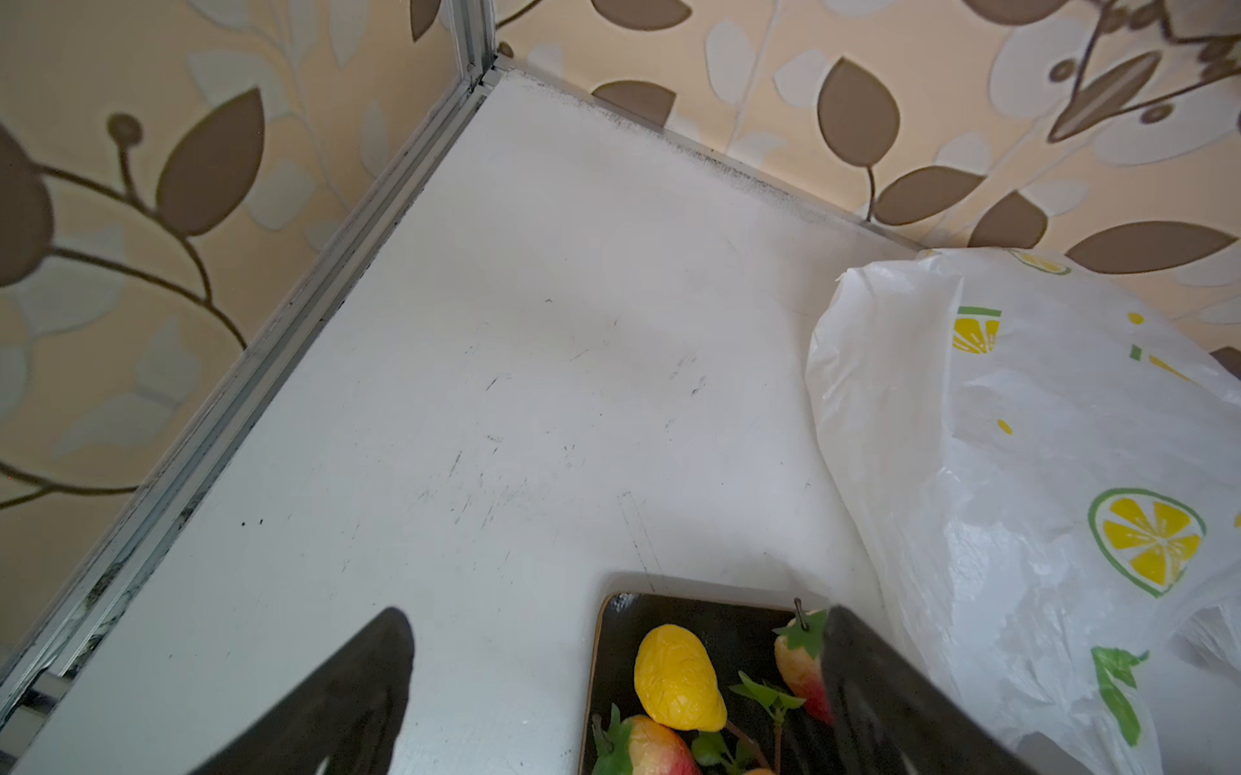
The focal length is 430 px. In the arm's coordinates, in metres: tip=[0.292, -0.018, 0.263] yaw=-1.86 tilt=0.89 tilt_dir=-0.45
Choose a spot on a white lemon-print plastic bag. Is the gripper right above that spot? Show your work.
White lemon-print plastic bag: at (1028, 423)
Spot straight below the gripper: (547, 604)
Gap right in the image ~ 0.320 m
Gap up in the image ~ 0.107 m
Image right, in the arm's axes = (cos(yaw), sin(yaw)) = (cos(-1.86), sin(-1.86)) = (-0.285, -0.958)
Image up, in the arm's axes = (-sin(yaw), cos(yaw)) = (0.958, -0.285)
Move = gap right * image right + gap up * image up = 0.320 * (-0.285, -0.958) + 0.107 * (0.958, -0.285) = (0.011, -0.337) m
Goal = tip + move = (0.292, -0.018) + (0.011, -0.337) = (0.303, -0.355) m
Distance to move = sqrt(0.011**2 + (-0.337)**2) = 0.337 m
Lined up (within 0.02 m)? 0.337 >= 0.02, so no
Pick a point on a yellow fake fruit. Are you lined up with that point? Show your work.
Yellow fake fruit: at (674, 673)
Spot straight below the gripper: (547, 604)
Gap right in the image ~ 0.075 m
Gap up in the image ~ -0.036 m
Image right, in the arm's axes = (cos(yaw), sin(yaw)) = (cos(-1.86), sin(-1.86)) = (-0.285, -0.958)
Image up, in the arm's axes = (-sin(yaw), cos(yaw)) = (0.958, -0.285)
Move = gap right * image right + gap up * image up = 0.075 * (-0.285, -0.958) + (-0.036) * (0.958, -0.285) = (-0.056, -0.062) m
Goal = tip + move = (0.292, -0.018) + (-0.056, -0.062) = (0.236, -0.080) m
Distance to move = sqrt((-0.056)**2 + (-0.062)**2) = 0.084 m
Lined up (within 0.02 m)? 0.084 >= 0.02, so no
